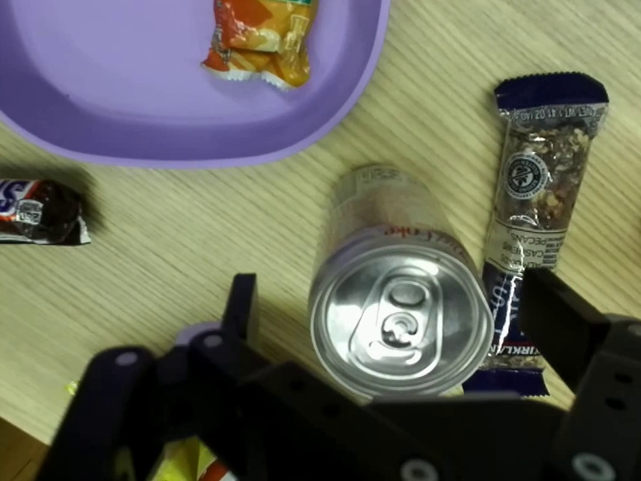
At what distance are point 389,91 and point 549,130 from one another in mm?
70

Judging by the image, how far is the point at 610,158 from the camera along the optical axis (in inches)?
9.07

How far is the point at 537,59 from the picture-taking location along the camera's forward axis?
0.217m

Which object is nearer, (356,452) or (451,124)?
(356,452)

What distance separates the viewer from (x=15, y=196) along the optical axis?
22.3cm

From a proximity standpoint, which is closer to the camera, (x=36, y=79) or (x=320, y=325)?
(x=320, y=325)

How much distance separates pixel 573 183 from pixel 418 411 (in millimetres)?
164

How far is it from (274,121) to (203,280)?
0.310 feet

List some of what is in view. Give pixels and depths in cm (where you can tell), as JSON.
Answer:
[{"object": "silver aluminium soda can", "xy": [399, 321], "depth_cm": 14.9}, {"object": "narrow clear-and-navy wrapped nut bar", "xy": [527, 230]}]

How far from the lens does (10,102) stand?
0.683ft

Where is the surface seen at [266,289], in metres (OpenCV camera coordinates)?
(-0.030, 0.026, 0.262)

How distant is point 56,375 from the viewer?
0.945ft

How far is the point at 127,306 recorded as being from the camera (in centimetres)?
27.0

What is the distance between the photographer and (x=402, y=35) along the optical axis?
21.6 centimetres

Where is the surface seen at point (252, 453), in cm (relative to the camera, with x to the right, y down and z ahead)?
(-1.3, 4.2, 9.6)

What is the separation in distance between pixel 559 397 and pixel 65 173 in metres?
0.291

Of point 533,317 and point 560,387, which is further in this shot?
point 560,387

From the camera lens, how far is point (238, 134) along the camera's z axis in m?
0.225
